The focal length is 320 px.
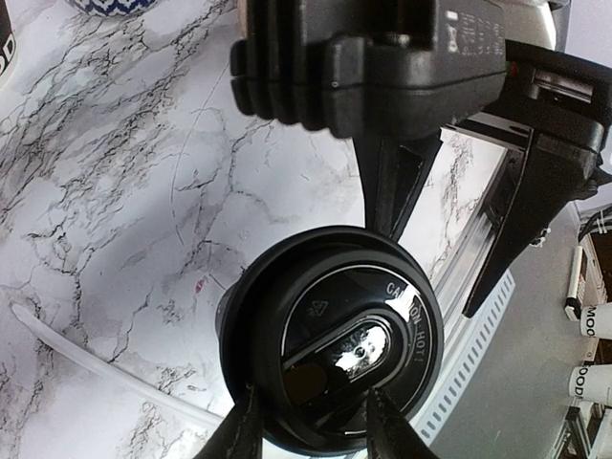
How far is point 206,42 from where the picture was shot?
226 mm

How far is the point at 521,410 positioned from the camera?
0.348 m

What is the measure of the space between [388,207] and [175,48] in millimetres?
214

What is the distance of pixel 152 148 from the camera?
200mm

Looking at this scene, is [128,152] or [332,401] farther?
[128,152]

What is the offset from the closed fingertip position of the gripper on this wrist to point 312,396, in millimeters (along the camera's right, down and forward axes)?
(-1, -2, 2)

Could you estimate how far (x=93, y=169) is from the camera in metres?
0.180

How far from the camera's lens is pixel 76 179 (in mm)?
174

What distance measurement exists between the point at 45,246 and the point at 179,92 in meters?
0.145

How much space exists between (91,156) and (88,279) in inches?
3.26

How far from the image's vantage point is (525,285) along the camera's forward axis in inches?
14.72

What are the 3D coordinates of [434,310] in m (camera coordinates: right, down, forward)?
(0.045, 0.027, 0.111)

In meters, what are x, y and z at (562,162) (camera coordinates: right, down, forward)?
(0.074, -0.022, 0.074)

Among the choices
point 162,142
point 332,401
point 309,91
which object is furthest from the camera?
point 162,142

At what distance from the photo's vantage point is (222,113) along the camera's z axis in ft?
0.738

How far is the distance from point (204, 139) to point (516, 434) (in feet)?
1.742

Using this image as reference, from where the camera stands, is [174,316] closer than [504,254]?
No

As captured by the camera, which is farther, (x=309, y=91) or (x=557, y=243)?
(x=557, y=243)

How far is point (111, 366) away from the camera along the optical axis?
167 millimetres

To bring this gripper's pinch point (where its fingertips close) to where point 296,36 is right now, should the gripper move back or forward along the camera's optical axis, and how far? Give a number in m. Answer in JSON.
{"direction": "back", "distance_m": 0.056}

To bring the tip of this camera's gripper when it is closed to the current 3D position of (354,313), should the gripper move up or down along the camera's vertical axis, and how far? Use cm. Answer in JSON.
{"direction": "up", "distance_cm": 2.8}

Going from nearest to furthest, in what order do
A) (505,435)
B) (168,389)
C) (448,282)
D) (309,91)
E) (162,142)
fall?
1. (309,91)
2. (168,389)
3. (162,142)
4. (448,282)
5. (505,435)

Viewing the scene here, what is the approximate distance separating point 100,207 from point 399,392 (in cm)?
20.0

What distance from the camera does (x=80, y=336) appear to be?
0.163 meters

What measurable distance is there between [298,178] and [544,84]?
189 millimetres

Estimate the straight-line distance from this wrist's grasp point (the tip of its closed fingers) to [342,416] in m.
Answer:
0.011

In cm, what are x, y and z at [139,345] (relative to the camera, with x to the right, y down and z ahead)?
(-11.1, 7.0, 17.9)
